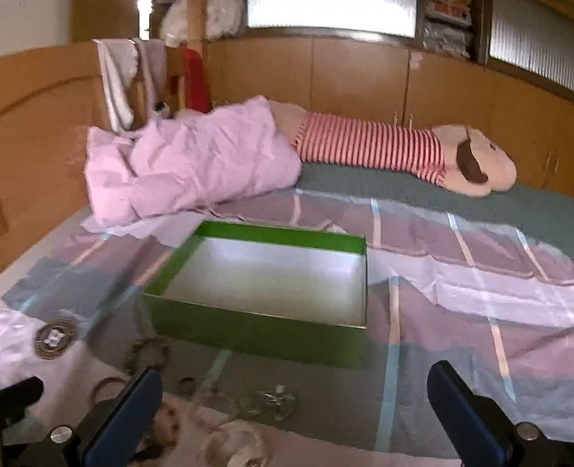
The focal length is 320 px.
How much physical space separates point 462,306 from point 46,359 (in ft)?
2.123

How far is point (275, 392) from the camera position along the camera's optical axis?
0.327 m

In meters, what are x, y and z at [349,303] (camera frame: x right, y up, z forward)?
(0.093, -0.102, 0.455)

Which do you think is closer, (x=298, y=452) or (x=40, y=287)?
(x=298, y=452)

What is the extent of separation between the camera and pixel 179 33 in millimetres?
1135

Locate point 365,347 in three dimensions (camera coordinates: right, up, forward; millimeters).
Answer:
(103, -147, 387)

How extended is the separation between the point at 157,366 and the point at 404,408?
0.303 metres

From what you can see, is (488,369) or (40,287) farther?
(40,287)

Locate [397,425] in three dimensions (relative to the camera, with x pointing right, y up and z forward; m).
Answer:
(0.120, -0.203, 0.281)

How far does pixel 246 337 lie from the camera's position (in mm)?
360

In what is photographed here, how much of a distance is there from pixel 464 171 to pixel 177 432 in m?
1.040

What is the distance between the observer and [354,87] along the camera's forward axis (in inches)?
46.58

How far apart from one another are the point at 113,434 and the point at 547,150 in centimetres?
166.2

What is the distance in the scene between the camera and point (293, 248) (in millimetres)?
527

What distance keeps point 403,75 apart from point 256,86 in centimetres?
60.6

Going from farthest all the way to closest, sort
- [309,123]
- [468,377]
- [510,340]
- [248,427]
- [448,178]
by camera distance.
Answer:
1. [309,123]
2. [448,178]
3. [510,340]
4. [468,377]
5. [248,427]

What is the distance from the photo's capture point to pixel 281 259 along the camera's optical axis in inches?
21.08

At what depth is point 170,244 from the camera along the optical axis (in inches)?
23.68

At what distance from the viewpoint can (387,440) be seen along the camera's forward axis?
267 millimetres

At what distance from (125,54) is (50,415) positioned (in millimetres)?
897

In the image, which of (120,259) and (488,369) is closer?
(488,369)

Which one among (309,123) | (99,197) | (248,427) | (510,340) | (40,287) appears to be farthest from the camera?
(309,123)

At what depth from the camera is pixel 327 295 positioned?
0.473 meters
